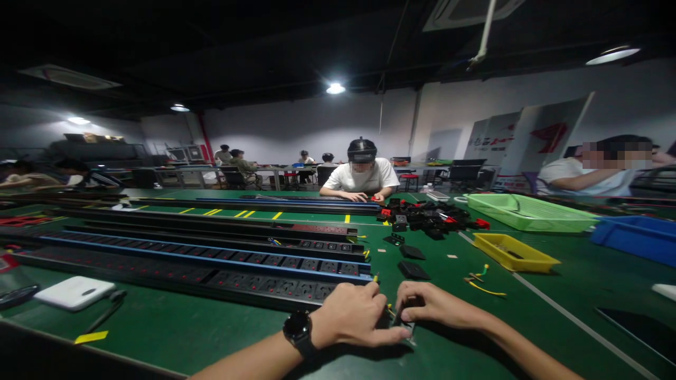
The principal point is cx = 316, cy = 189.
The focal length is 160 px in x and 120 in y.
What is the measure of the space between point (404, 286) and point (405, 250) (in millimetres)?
196

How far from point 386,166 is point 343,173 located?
0.313 meters

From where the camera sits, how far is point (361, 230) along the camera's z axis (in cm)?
71.5

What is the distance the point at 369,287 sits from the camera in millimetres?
323

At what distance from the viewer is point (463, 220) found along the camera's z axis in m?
0.730

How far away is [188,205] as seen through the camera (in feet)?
3.771

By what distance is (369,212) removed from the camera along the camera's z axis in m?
0.844

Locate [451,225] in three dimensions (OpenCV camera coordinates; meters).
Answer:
(0.567, 0.200, 0.692)

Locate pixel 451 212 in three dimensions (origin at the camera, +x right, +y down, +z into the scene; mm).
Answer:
(645, 144, 791)

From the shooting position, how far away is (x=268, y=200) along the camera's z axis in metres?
1.062

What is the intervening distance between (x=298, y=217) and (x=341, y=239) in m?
0.364

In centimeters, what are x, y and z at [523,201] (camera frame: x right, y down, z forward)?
(112.5, 8.3, 89.4)

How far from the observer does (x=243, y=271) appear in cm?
42.1

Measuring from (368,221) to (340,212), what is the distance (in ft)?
0.522

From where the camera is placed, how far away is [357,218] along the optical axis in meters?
0.821

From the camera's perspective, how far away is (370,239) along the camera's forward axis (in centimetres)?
62.1
